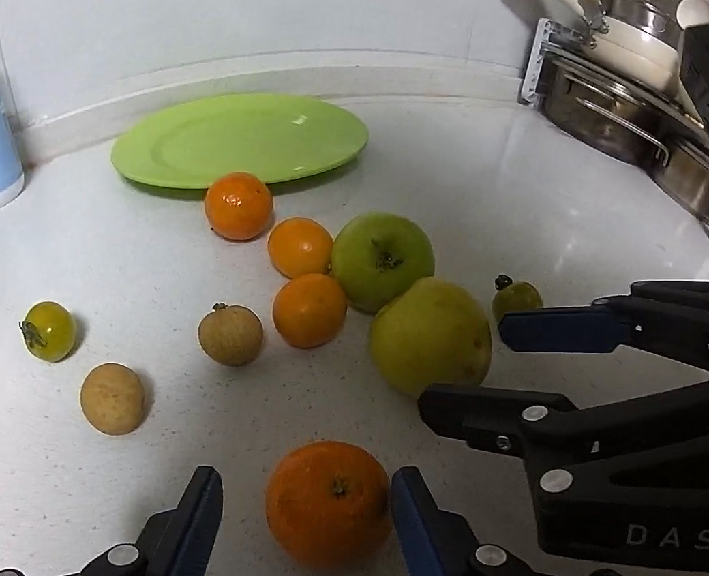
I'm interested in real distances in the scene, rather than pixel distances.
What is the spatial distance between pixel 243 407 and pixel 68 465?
0.082 metres

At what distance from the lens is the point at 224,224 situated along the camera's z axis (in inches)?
9.09

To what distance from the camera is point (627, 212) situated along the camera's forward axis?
1.282 ft

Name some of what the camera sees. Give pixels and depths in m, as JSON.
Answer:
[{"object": "green apple", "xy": [382, 262], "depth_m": 0.187}, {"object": "big orange", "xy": [327, 504], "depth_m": 0.096}, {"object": "empty green plate", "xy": [242, 138], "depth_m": 0.362}]

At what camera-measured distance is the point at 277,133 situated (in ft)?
1.214

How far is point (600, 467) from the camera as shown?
0.068m

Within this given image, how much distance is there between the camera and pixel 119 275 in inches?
8.67

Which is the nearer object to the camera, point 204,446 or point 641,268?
point 204,446

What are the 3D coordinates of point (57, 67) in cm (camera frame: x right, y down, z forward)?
(-28.6, -24.8, 30.8)

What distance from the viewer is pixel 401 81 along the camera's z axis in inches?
20.59

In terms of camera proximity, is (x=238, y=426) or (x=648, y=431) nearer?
(x=648, y=431)

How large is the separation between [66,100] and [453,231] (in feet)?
1.318

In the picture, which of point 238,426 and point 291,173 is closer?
point 238,426

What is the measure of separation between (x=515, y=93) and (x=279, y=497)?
0.725 m

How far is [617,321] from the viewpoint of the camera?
13.4cm

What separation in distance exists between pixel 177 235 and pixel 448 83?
48.0cm

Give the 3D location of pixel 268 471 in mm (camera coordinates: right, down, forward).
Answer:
(-33, 70, 147)

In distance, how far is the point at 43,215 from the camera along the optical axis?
0.269 meters
